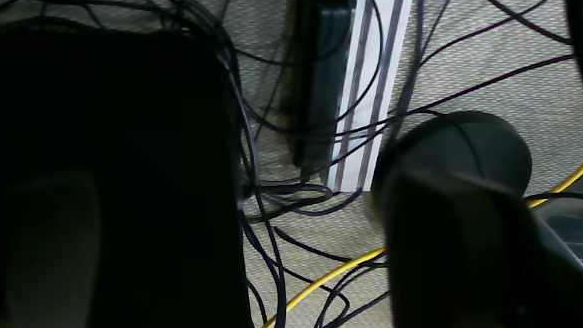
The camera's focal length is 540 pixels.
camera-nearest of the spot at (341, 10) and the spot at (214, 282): the spot at (214, 282)
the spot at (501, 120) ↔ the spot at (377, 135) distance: 18.4 centimeters
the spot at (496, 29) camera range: 69.6 centimeters
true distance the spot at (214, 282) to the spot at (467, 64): 51.8 centimeters
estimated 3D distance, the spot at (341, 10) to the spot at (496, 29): 22.2 centimeters
